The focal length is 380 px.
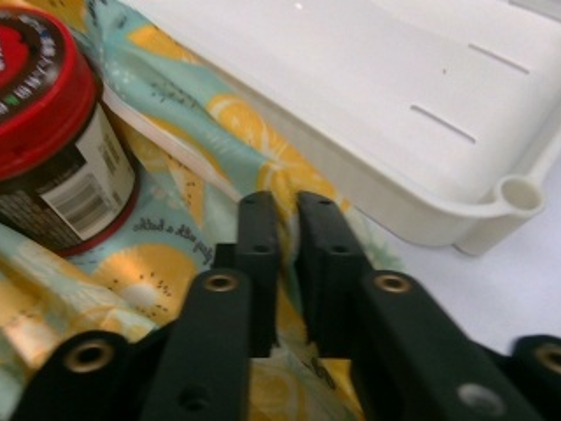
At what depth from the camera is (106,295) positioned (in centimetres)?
11.5

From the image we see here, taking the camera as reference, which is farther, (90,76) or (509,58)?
(509,58)

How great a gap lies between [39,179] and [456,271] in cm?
15.8

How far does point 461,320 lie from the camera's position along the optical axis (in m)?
0.151

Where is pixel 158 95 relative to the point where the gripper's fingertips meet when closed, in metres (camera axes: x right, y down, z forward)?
(-0.043, -0.049, 0.019)

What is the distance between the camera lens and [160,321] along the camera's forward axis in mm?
140

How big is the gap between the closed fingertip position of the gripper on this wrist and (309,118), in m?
0.058

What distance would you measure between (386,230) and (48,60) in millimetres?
140

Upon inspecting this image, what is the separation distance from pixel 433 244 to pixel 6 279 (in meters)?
0.151

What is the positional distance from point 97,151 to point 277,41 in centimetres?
13.8

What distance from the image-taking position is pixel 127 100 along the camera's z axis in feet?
0.433

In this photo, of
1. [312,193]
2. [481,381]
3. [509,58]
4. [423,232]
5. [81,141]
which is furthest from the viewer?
[509,58]

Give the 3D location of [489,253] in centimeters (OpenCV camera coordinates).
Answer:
(8.6, 1.8, 16.4)

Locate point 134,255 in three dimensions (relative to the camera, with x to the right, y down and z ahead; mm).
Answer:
(-62, 19, 157)

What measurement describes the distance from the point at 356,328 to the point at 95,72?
125 millimetres

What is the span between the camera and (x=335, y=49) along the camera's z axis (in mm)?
221

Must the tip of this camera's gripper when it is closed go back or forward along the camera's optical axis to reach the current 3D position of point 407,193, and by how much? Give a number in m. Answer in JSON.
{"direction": "forward", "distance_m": 0.024}

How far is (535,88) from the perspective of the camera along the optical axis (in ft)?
0.687

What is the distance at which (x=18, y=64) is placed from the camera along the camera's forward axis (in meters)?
0.107

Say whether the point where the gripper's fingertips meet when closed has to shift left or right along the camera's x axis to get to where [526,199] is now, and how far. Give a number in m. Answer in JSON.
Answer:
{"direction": "right", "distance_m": 0.084}

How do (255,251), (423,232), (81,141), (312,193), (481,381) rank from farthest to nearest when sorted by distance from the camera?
(423,232), (81,141), (312,193), (255,251), (481,381)

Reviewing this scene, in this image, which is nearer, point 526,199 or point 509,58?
point 526,199

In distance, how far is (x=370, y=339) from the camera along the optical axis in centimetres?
6.7

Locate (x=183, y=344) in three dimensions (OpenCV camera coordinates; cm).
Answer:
(-1.4, 2.0, 5.5)

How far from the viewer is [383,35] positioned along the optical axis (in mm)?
228

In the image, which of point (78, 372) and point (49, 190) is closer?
point (78, 372)

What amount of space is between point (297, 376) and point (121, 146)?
11.1 cm
